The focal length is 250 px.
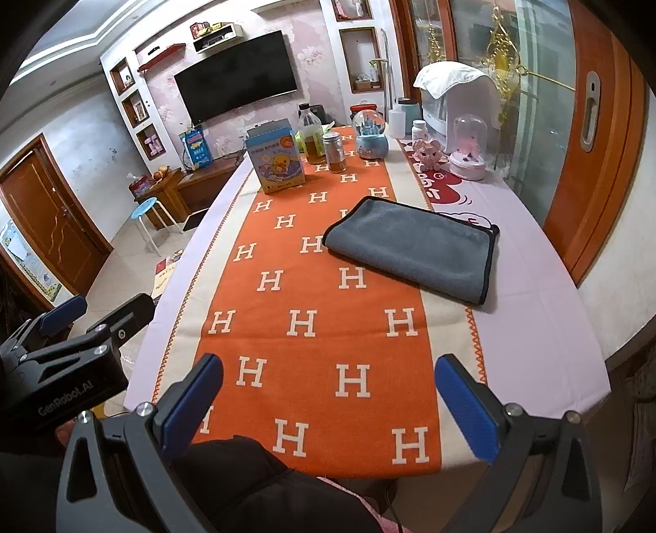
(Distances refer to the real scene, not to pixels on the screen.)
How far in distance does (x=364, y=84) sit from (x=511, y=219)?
6.438 feet

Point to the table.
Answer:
(546, 328)

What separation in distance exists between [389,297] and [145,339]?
1.631 feet

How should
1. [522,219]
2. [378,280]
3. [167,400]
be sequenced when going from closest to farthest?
[167,400]
[378,280]
[522,219]

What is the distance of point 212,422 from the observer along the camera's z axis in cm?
28.6

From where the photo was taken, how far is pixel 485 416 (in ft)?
0.204

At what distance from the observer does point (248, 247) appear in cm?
53.7

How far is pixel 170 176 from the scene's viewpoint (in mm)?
2131

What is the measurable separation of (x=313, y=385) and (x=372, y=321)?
0.412 feet

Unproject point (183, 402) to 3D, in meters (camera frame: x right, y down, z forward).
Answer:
(-0.053, 0.049, 0.072)

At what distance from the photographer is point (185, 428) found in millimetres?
68

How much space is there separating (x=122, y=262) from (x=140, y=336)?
1373 millimetres

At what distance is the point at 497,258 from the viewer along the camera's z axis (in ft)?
1.266

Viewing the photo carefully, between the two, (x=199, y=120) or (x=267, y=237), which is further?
(x=199, y=120)

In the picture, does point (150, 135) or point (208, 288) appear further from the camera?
point (150, 135)

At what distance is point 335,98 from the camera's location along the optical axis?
1.893 m

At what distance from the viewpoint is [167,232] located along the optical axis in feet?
7.505

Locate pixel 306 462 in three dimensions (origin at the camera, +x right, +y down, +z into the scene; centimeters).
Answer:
(-2.6, 23.5, 23.7)
